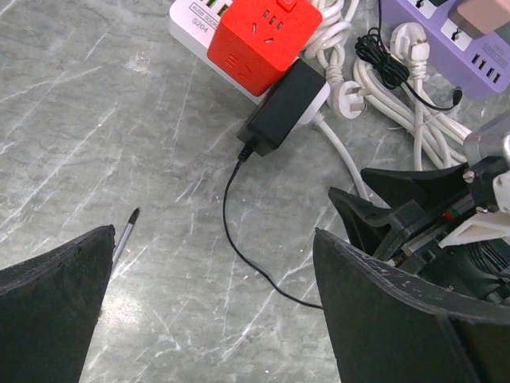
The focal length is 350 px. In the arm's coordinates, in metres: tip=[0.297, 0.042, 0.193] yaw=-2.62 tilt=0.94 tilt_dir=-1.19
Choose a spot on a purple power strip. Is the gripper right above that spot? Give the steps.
Purple power strip: pixel (476, 63)
Spot straight below the gripper: (183, 219)
Offset right in the picture ~ 0.291 m
Offset up in the picture ~ 0.159 m
Picture right, in the arm's axes = (cos(yaw), sin(yaw)) = (cos(-2.62), sin(-2.62)) = (-0.867, -0.498)
Picture up, in the arm's axes = (-sin(yaw), cos(yaw)) = (0.498, -0.867)
Move = offset right * picture right + offset up * picture up = 0.291 * (-0.867, -0.498) + 0.159 * (0.498, -0.867) = (-0.173, -0.283) m
Target = tip + move = (0.297, 0.042) + (-0.173, -0.283) = (0.124, -0.241) m
Distance to move = sqrt((-0.173)**2 + (-0.283)**2) = 0.332 m
Lined up (within 0.02 m)? 0.332 >= 0.02, so no
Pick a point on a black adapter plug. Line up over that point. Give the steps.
Black adapter plug: pixel (268, 127)
Spot straight below the gripper: (183, 219)
Offset right in the picture ~ 0.058 m
Offset up in the picture ~ 0.073 m
Picture right, in the arm's axes = (cos(yaw), sin(yaw)) = (cos(-2.62), sin(-2.62)) = (-0.867, -0.498)
Picture up, in the arm's axes = (-sin(yaw), cos(yaw)) = (0.498, -0.867)
Move = offset right * picture right + offset up * picture up = 0.058 * (-0.867, -0.498) + 0.073 * (0.498, -0.867) = (-0.014, -0.092) m
Target = tip + move = (0.297, 0.042) + (-0.014, -0.092) = (0.283, -0.050) m
Distance to move = sqrt((-0.014)**2 + (-0.092)**2) = 0.093 m
Already lined up (within 0.02 m)? 0.093 >= 0.02, so no
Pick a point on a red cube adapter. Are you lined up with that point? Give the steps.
Red cube adapter: pixel (265, 29)
Spot straight below the gripper: (183, 219)
Offset right in the picture ~ 0.049 m
Offset up in the picture ~ 0.138 m
Picture right, in the arm's axes = (cos(yaw), sin(yaw)) = (cos(-2.62), sin(-2.62)) = (-0.867, -0.498)
Picture up, in the arm's axes = (-sin(yaw), cos(yaw)) = (0.498, -0.867)
Move = offset right * picture right + offset up * picture up = 0.049 * (-0.867, -0.498) + 0.138 * (0.498, -0.867) = (0.026, -0.144) m
Target = tip + move = (0.297, 0.042) + (0.026, -0.144) = (0.323, -0.102) m
Distance to move = sqrt(0.026**2 + (-0.144)**2) = 0.146 m
Lined up (within 0.02 m)? 0.146 >= 0.02, so no
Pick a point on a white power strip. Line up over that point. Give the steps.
White power strip: pixel (200, 19)
Spot straight below the gripper: (183, 219)
Offset right in the picture ~ 0.009 m
Offset up in the picture ~ 0.174 m
Picture right, in the arm's axes = (cos(yaw), sin(yaw)) = (cos(-2.62), sin(-2.62)) = (-0.867, -0.498)
Picture up, in the arm's axes = (-sin(yaw), cos(yaw)) = (0.498, -0.867)
Move = offset right * picture right + offset up * picture up = 0.009 * (-0.867, -0.498) + 0.174 * (0.498, -0.867) = (0.079, -0.155) m
Target = tip + move = (0.297, 0.042) + (0.079, -0.155) = (0.376, -0.113) m
Distance to move = sqrt(0.079**2 + (-0.155)**2) = 0.174 m
Already lined up (within 0.02 m)? 0.174 >= 0.02, so no
